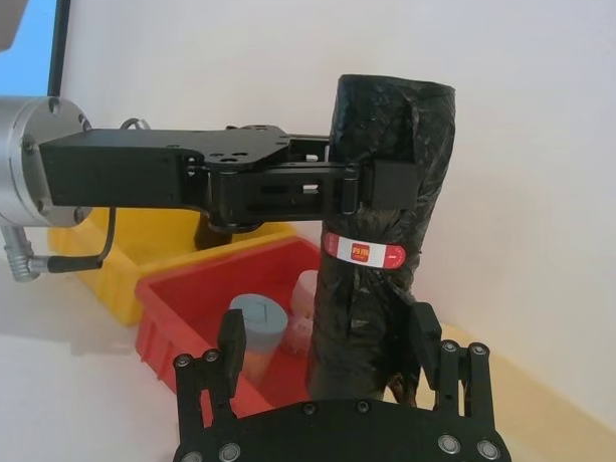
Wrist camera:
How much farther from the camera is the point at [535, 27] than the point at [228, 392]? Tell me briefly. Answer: Around 0.203 metres, I think.
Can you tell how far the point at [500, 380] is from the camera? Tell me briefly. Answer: Around 0.389 metres.
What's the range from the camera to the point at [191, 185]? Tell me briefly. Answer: Roughly 0.151 metres.
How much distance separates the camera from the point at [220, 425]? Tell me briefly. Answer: The camera is 0.110 metres from the point at [220, 425].
